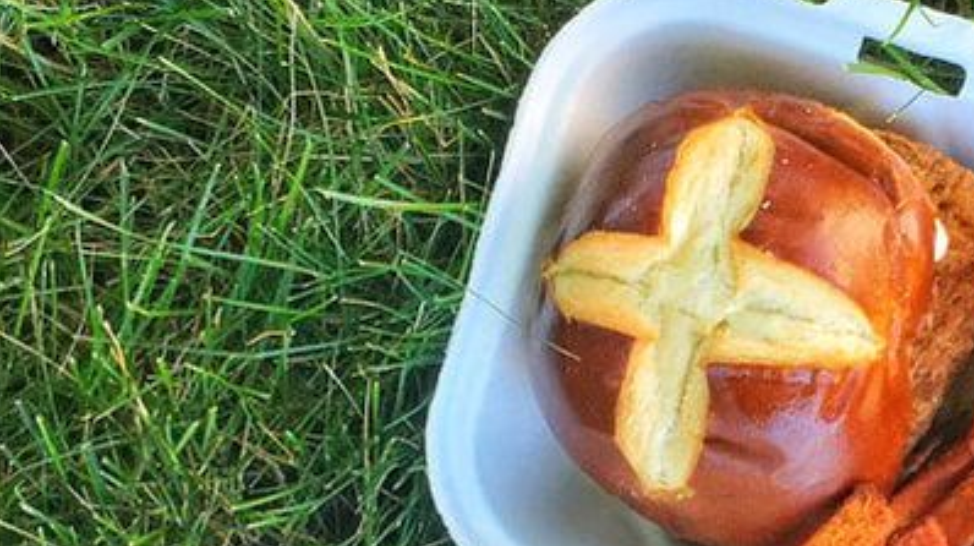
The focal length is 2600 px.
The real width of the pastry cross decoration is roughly 2.8 inches.
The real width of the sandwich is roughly 3.9 inches.
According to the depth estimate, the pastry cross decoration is 21.2 inches from the camera.
